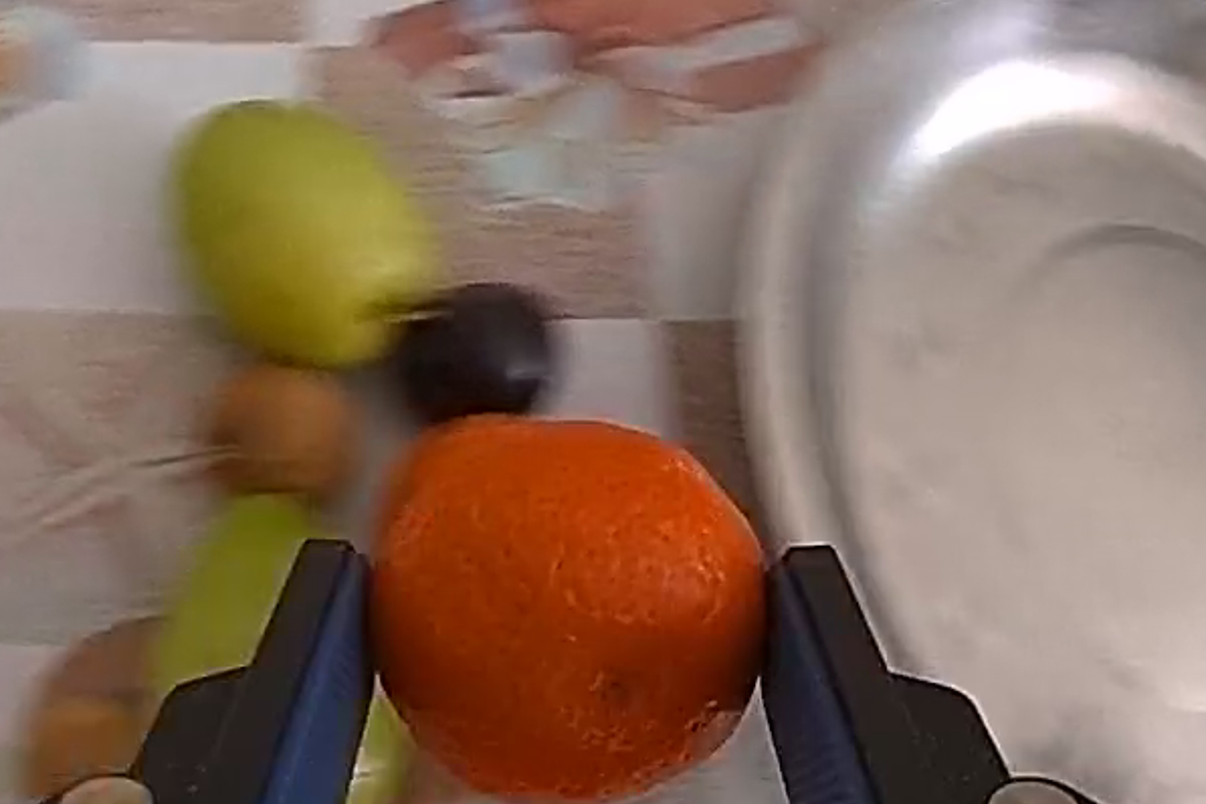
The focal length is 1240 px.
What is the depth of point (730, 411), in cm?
23.1
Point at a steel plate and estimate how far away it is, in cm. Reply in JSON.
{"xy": [1142, 360], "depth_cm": 25.6}
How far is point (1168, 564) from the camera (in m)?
0.233
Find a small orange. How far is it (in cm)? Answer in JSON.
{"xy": [570, 588], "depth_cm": 10.4}
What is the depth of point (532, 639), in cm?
10.3
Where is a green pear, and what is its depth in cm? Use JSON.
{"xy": [312, 251], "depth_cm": 19.4}
